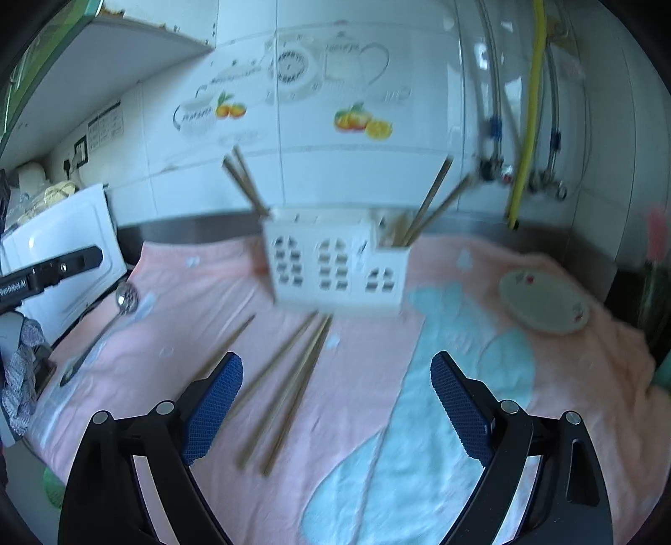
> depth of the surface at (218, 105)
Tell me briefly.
It's 37 centimetres away.
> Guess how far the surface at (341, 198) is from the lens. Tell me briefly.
45 centimetres.
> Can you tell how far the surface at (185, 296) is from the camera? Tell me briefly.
Close to 42 centimetres.
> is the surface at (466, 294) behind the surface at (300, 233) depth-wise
Yes.
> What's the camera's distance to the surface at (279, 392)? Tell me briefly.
26 centimetres.
